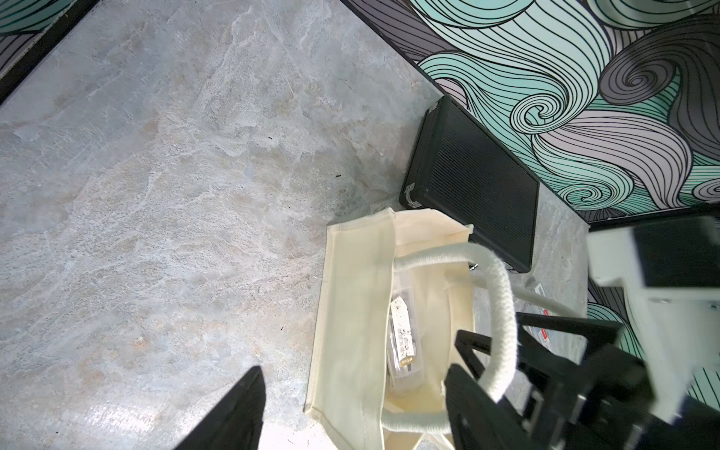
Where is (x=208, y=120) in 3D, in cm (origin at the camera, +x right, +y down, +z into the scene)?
(-19.4, -13.4, 33.2)

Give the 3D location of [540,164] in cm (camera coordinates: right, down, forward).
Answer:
(51.3, -16.8, 69.8)

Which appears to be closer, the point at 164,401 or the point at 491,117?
the point at 164,401

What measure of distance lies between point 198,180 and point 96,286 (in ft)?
0.47

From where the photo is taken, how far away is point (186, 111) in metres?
0.32

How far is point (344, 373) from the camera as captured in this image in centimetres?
26.6

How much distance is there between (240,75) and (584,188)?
35.36 inches

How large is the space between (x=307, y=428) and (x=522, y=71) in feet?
2.31

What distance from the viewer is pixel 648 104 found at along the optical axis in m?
0.50

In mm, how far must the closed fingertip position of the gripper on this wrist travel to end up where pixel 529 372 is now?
122

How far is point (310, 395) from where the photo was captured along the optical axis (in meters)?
0.33

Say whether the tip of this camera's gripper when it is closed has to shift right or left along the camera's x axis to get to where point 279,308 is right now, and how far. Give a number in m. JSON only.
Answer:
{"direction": "left", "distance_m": 0.102}

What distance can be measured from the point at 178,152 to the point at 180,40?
148 mm

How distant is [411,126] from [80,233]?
19.72 inches

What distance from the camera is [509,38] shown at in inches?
18.73

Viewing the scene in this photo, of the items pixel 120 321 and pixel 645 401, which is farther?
pixel 120 321

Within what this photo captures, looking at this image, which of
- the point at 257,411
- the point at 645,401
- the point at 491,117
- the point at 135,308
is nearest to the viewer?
the point at 257,411

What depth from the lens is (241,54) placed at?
36.7 centimetres

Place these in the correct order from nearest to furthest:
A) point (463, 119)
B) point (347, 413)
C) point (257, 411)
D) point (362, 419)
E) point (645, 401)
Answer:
1. point (257, 411)
2. point (645, 401)
3. point (362, 419)
4. point (347, 413)
5. point (463, 119)

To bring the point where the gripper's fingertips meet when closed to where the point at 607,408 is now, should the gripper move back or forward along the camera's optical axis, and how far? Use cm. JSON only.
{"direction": "forward", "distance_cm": 3.7}

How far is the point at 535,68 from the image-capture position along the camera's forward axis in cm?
50.5

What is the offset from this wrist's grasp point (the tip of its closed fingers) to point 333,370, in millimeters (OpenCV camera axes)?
(-26, 101, 195)

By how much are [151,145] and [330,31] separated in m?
0.34

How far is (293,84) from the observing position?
397 millimetres

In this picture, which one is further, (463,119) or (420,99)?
(420,99)

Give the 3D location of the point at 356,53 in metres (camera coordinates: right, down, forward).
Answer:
(0.001, -0.303, 0.465)

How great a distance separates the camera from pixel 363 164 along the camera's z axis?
43.3cm
